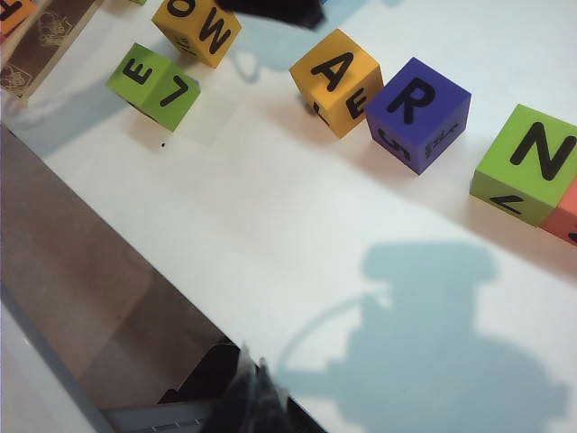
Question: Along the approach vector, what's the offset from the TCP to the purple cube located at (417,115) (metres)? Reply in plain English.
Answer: 0.211 metres in the pointing direction.

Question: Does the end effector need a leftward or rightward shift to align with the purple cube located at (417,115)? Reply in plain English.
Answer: The answer is right.

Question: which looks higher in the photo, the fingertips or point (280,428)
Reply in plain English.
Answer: In the photo, the fingertips appear higher than point (280,428).

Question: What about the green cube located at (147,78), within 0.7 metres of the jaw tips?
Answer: yes

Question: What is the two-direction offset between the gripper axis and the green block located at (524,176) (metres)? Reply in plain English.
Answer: Move 0.143 metres to the right and 0.027 metres down.

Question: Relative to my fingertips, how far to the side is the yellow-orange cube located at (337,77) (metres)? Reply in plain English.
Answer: About 0.036 metres to the right.

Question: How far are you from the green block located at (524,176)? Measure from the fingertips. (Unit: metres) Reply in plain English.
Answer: 0.219 metres away.

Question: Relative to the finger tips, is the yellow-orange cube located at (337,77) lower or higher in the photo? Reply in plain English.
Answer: In the photo, the yellow-orange cube located at (337,77) appears higher than the finger tips.

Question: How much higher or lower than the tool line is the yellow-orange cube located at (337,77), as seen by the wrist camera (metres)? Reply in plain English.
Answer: Shift 0.010 metres up to line up.

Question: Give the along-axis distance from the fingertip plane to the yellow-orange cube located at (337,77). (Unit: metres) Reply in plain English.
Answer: 0.252 metres more.

